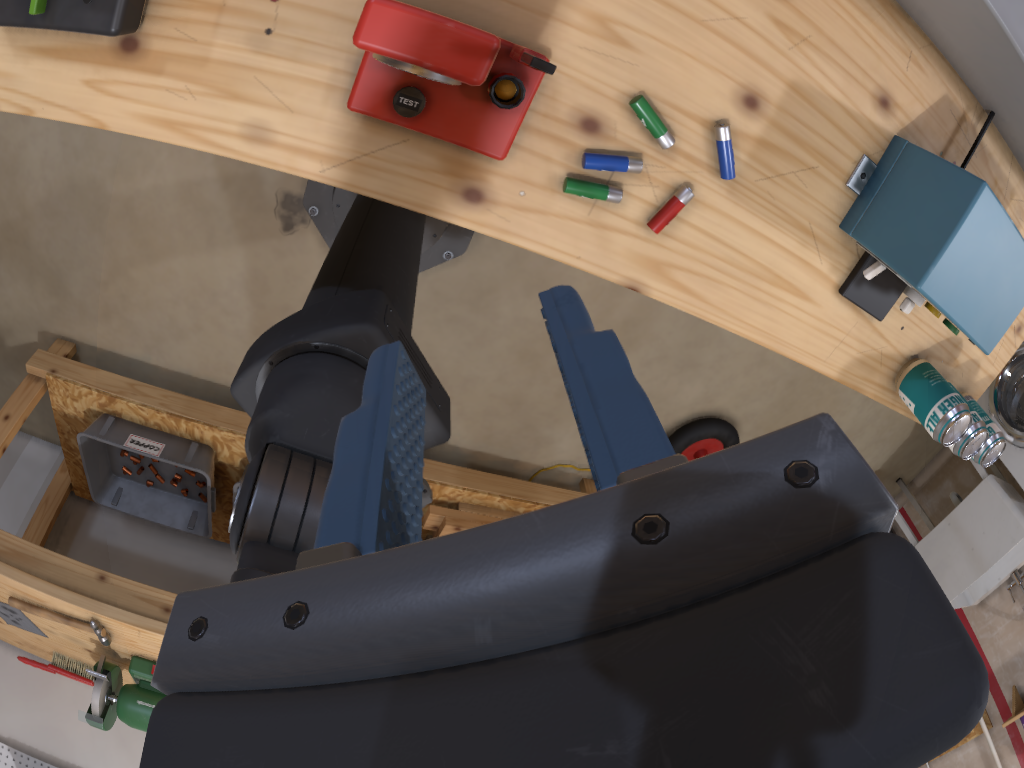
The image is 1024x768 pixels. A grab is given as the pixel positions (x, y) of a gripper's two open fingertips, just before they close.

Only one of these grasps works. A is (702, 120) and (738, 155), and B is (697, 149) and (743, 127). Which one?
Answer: B

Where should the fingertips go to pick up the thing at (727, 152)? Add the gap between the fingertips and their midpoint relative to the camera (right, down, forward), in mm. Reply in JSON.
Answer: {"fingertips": [[704, 152], [739, 146]], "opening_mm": 35, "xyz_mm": [180, -202, 401]}

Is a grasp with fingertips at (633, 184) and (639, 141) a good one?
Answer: Yes

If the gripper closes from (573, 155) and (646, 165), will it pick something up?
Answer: Yes

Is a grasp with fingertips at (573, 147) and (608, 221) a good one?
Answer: No

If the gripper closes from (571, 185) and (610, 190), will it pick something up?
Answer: No

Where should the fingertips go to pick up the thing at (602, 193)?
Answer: [[555, 184], [625, 192]]

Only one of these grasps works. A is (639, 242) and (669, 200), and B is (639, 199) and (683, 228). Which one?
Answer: B

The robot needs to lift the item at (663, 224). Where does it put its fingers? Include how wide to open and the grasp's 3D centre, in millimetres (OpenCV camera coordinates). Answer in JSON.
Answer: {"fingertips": [[656, 194], [681, 218]], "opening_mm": 35, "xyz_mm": [138, -155, 433]}

